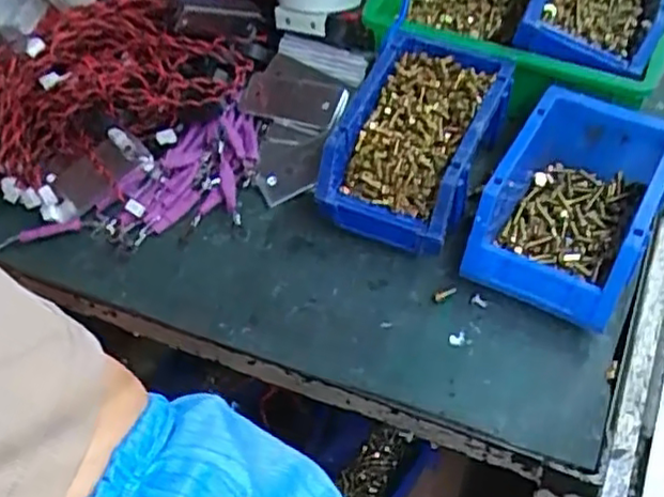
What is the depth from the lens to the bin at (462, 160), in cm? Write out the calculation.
Edges: (454, 47), (368, 238)
Physical size across the line of sight ~ 16.4 cm
Size in the image = sqrt((454 - 368)**2 + (238 - 47)**2) = 209 px
Focal length ~ 710 px
Depth = focal length * physical size / size in the image = 710 * 16.4 / 209 = 55.7 cm
